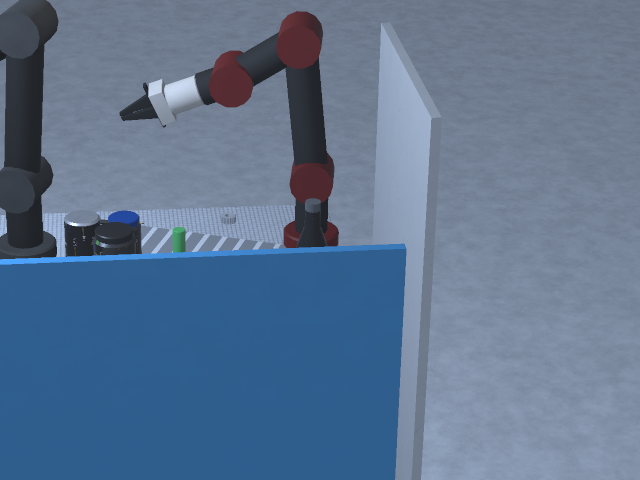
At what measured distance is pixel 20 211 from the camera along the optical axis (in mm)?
3346

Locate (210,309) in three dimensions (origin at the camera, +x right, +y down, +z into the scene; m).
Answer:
(-0.186, 0.118, 2.794)

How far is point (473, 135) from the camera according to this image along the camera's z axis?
6.055 metres

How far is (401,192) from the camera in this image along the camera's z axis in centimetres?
340.1

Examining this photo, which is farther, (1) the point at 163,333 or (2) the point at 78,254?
(2) the point at 78,254

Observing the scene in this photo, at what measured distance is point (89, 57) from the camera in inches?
265.10

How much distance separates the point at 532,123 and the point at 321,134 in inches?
114.00

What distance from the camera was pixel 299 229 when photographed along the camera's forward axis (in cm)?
349.1

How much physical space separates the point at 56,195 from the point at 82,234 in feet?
7.166

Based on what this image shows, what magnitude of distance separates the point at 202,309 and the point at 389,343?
0.336 meters

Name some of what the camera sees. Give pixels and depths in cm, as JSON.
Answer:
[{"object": "cylinder", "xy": [179, 239], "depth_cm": 345.3}]

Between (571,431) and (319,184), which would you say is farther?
(571,431)

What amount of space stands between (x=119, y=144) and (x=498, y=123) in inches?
55.81

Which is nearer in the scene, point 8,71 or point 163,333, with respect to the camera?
point 163,333

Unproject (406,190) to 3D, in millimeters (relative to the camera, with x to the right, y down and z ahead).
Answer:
(176, -101, 3343)

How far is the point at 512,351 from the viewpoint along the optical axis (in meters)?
4.603

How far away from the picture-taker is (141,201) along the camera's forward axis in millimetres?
5462

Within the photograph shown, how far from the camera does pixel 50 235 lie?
3.461 metres
